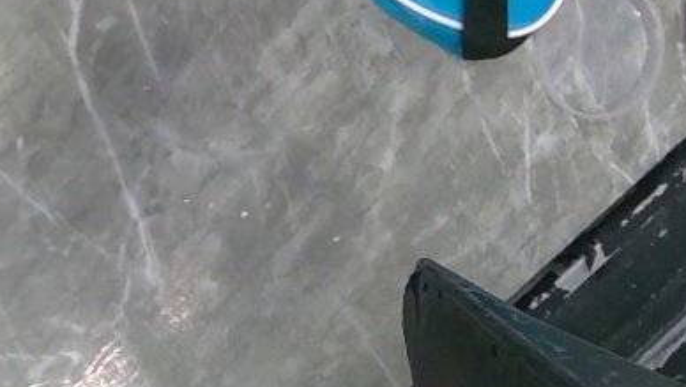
Question: What's the depth of the spot at pixel [649, 82] in this frame?
A: 0.644 m B: 0.393 m
Answer: B

Question: What's the depth of the spot at pixel [266, 4] in this frame?
A: 0.171 m B: 0.322 m C: 0.091 m D: 0.606 m
Answer: B

Question: What's the depth of the spot at pixel [66, 386] in this frame?
A: 0.310 m B: 0.141 m
Answer: A

Question: What's the depth of the spot at pixel [121, 174] in this frame?
A: 0.308 m B: 0.204 m C: 0.136 m
Answer: A

Question: What's the depth of the spot at pixel [174, 91] in this frame?
A: 0.497 m B: 0.312 m C: 1.265 m D: 0.793 m
Answer: B

Question: What's the depth of the spot at pixel [382, 99] in this frame?
A: 0.972 m B: 0.581 m C: 0.347 m D: 1.625 m
Answer: C

Question: The spot at pixel [126, 267] is how far from the camera?
A: 0.068 m B: 0.675 m C: 0.146 m D: 0.313 m
Answer: D

